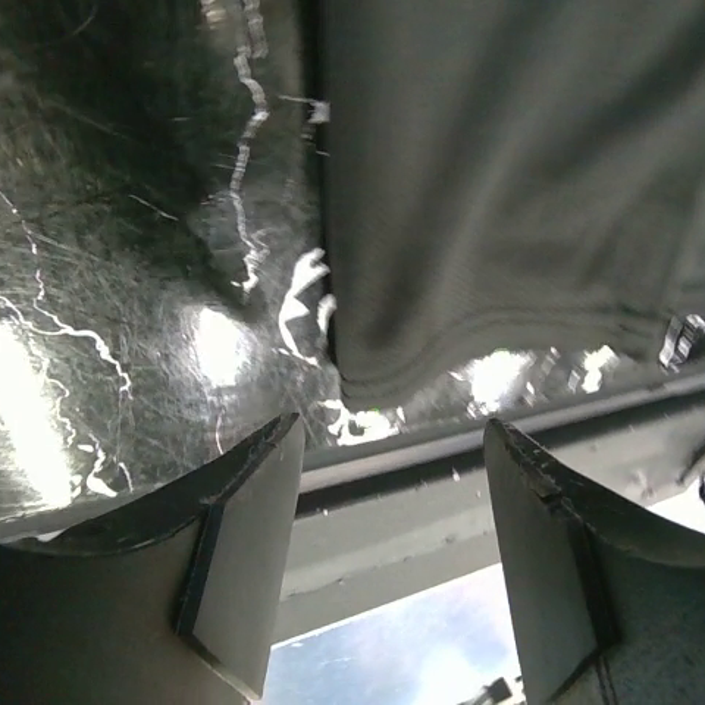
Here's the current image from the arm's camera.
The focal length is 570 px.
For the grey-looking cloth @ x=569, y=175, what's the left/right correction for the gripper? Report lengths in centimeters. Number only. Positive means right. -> 4.9
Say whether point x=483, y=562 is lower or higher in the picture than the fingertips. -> lower
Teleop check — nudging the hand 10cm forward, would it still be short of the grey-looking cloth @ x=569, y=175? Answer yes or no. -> no
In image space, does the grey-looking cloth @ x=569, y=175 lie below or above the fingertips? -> above
